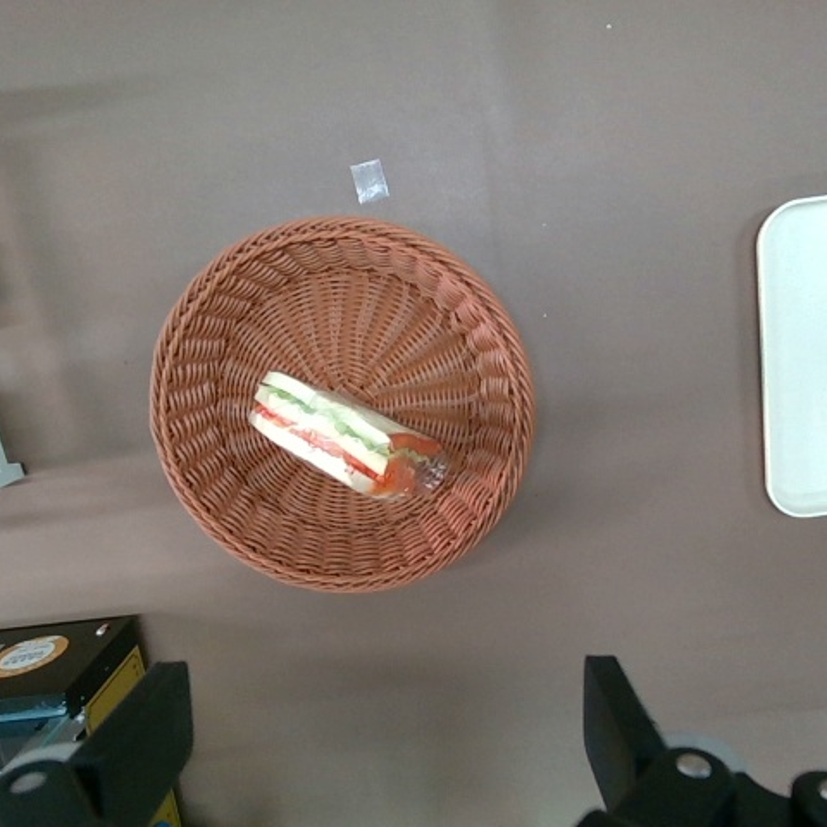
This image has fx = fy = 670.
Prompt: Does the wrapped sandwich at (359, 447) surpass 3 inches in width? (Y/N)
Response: N

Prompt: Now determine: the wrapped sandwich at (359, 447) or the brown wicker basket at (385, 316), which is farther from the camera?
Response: Checking the wrapped sandwich at (359, 447) against the brown wicker basket at (385, 316), the farther from the camera turns out to be the brown wicker basket.

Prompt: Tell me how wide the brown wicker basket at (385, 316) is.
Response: To fit around the brown wicker basket at (385, 316), the fingers should spread 11.4 inches.

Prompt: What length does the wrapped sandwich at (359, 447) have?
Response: The actual length of the wrapped sandwich at (359, 447) is close to 6.5 inches.

